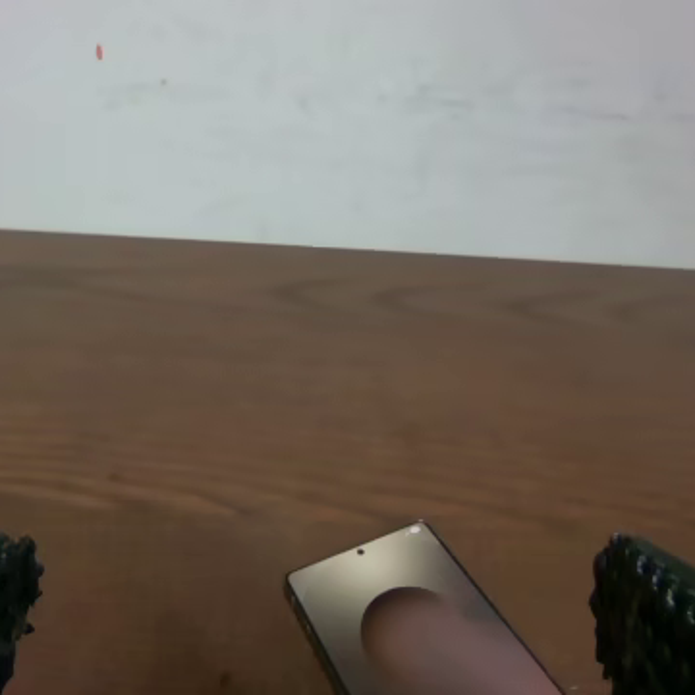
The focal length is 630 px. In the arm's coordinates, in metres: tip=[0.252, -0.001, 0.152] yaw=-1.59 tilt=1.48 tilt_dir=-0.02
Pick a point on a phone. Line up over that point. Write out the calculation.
Phone: at (429, 622)
Going straight down, the gripper lands: below the image
Gap right in the image: about 0.055 m
Gap up in the image: about 0.100 m
Image right, in the arm's axes = (cos(yaw), sin(yaw)) = (cos(-1.59), sin(-1.59)) = (-0.019, -1.000)
Image up, in the arm's axes = (-sin(yaw), cos(yaw)) = (1.000, -0.019)
Move = gap right * image right + gap up * image up = 0.055 * (-0.019, -1.000) + 0.100 * (1.000, -0.019) = (0.099, -0.057) m
Target = tip + move = (0.252, -0.001) + (0.099, -0.057) = (0.351, -0.058) m
Length of the move = sqrt(0.099^2 + (-0.057)^2) = 0.114 m
Lined up before the move (within 0.02 m)? 0.114 >= 0.02, so no
